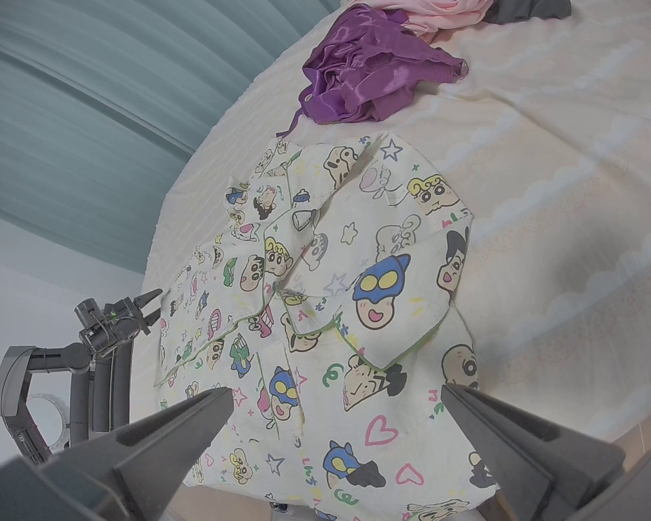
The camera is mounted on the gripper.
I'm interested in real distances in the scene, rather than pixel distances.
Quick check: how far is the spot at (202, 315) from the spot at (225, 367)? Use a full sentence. The 3D distance between the spot at (202, 315) and the spot at (225, 367) comes to 5.3 inches.
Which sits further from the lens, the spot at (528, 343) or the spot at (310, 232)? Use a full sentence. Of the pair the spot at (310, 232) and the spot at (528, 343), the one farther out is the spot at (310, 232).
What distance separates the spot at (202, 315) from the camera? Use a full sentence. The range from the camera to the spot at (202, 315) is 14.3 inches.
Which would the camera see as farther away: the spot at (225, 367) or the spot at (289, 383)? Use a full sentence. Between the spot at (225, 367) and the spot at (289, 383), the more distant from the lens is the spot at (225, 367).
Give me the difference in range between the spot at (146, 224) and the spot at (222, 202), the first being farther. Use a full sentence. Seen from the camera, the spot at (146, 224) lies further off than the spot at (222, 202) by about 46.7 inches.
